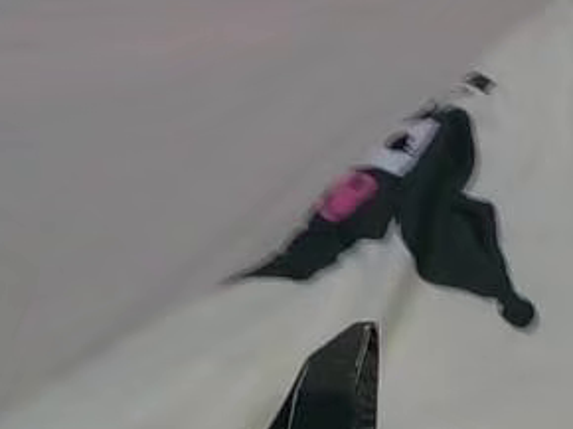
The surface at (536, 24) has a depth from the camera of 65.9 centimetres.
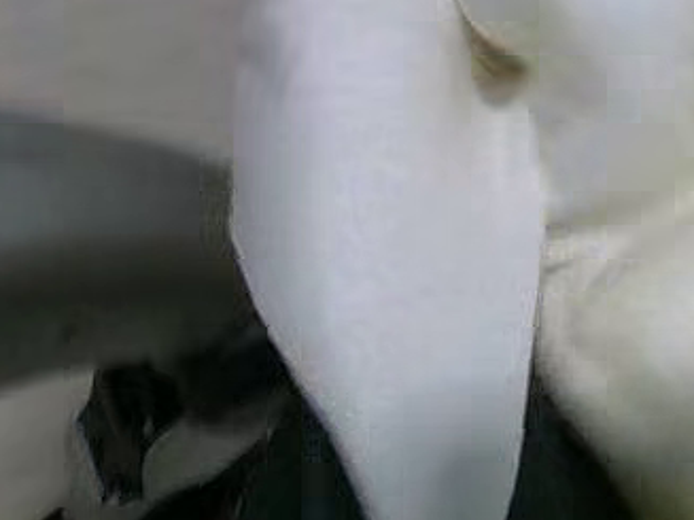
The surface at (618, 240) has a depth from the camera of 7.8 centimetres.
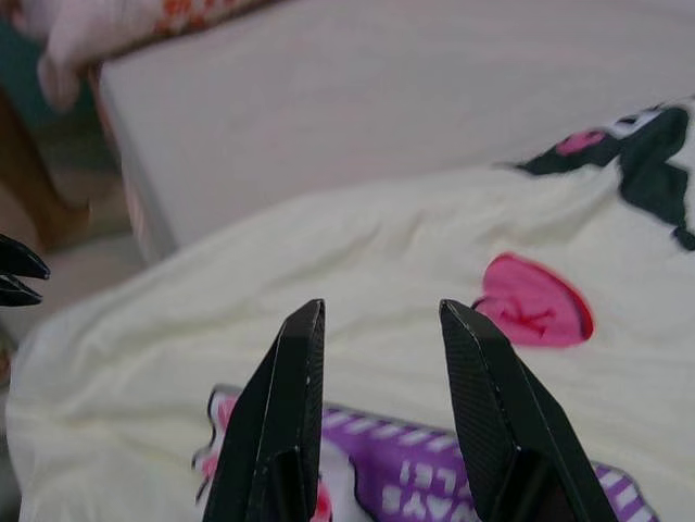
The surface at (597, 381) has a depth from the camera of 24.8 centimetres.
